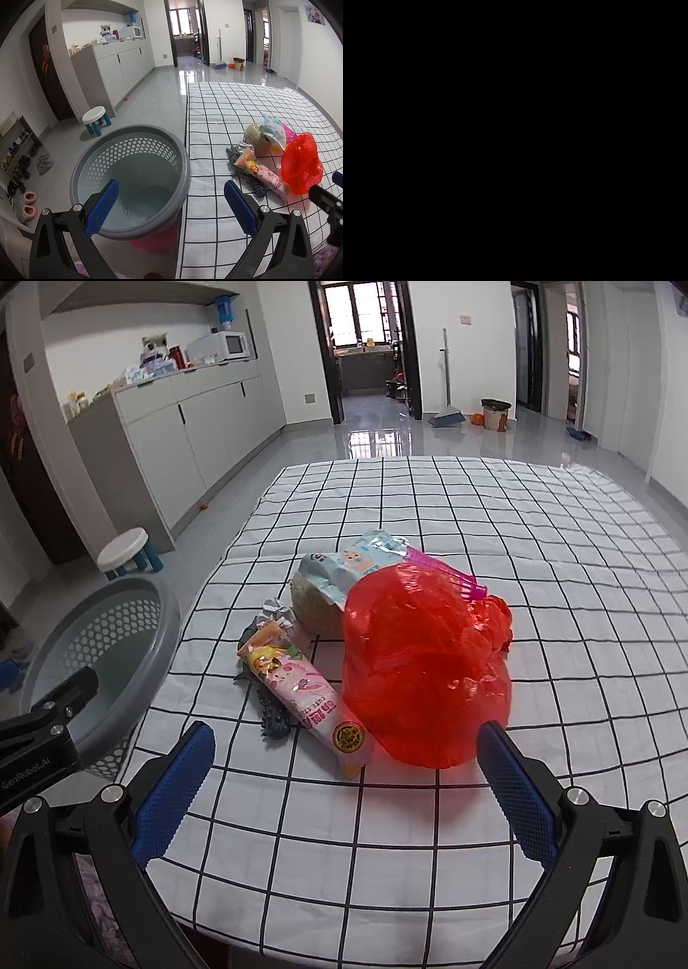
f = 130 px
What's the camera's distance to the checked cloth at column 235, row 102?
It's roughly 399 mm from the lens.

Work out how much farther the grey perforated basket at column 182, row 156 lies from the camera than pixel column 222, row 201 does.
The grey perforated basket at column 182, row 156 is farther by 48 mm.

Determine whether pixel column 203, row 102 or pixel column 150, row 35 is closer to the camera.
The nearer one is pixel column 203, row 102.

Quick one: depth of pixel column 125, row 84?
Roughly 1517 mm.

what depth is pixel column 61, row 107 at
Depth: 1527 mm.

What is the direct line distance between the checked cloth at column 235, row 102 and pixel column 222, row 201?
Around 344 mm.

How far from the camera would you say pixel column 215, row 201 is?
189 mm from the camera.

